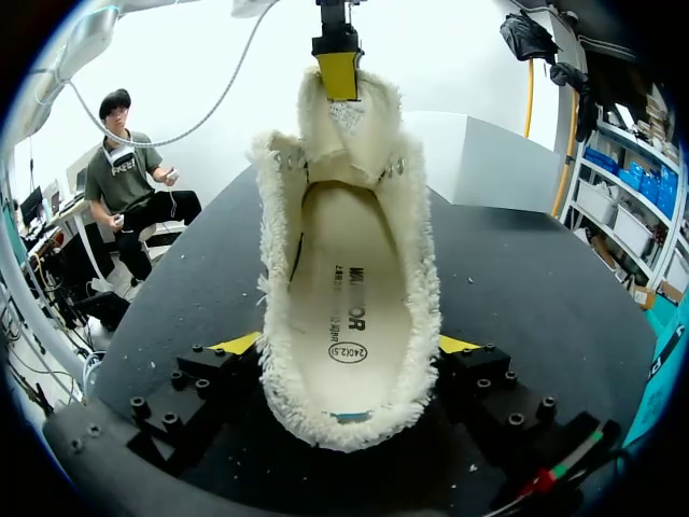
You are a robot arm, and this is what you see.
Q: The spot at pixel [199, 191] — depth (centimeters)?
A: 139.0 centimeters or so.
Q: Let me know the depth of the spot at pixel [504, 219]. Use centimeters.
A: Close to 28.9 centimeters.
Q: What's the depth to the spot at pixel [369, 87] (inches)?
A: 4.6 inches or so.
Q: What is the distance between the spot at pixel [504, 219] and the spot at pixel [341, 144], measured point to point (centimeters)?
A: Roughly 28.8 centimeters in a straight line.
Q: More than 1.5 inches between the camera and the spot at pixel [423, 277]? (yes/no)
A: yes
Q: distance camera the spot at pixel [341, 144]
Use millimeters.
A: The camera is 152 millimeters from the spot at pixel [341, 144].
